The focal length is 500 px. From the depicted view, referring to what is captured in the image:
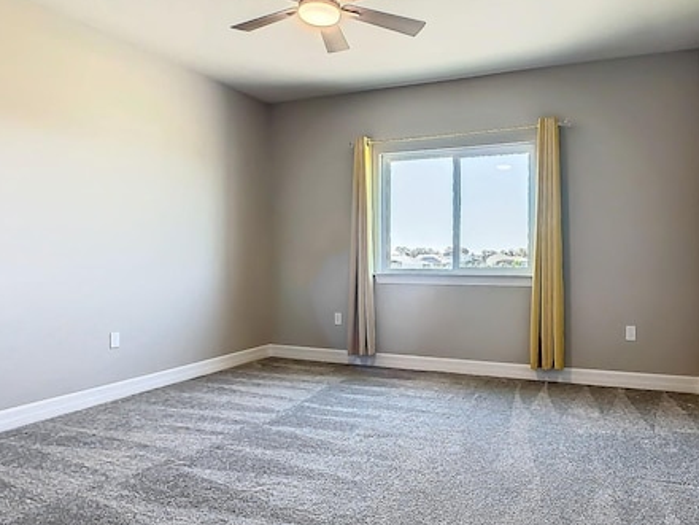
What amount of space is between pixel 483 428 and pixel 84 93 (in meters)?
3.49

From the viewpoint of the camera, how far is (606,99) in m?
3.84

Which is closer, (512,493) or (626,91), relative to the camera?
(512,493)

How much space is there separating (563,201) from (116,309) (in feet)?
11.8

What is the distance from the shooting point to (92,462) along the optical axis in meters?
2.63

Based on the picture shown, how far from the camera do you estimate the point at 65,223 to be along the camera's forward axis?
3554 mm

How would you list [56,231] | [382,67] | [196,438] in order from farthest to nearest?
[382,67] → [56,231] → [196,438]

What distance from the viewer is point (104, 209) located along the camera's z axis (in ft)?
12.5

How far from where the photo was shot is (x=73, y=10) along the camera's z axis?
3.43 metres

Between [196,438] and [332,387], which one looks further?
[332,387]

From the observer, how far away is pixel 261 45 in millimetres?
3835

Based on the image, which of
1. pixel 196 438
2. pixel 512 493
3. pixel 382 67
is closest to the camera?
pixel 512 493

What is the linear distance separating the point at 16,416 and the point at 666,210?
4.69m

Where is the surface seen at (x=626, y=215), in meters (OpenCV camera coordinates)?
(2.23, -0.37, 3.78)

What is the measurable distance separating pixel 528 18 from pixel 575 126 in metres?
1.12

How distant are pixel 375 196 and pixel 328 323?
4.46 ft

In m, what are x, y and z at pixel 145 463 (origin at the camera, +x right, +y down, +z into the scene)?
(-1.00, 1.01, 2.58)

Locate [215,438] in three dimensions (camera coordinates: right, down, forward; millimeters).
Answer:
(-751, 1005, 2917)

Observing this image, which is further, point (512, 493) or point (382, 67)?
point (382, 67)

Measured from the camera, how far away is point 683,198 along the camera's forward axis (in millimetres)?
3582

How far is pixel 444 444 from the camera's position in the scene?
2.71 metres

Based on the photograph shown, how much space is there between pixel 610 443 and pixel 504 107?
2.84 m

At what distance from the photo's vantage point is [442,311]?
4.48 meters
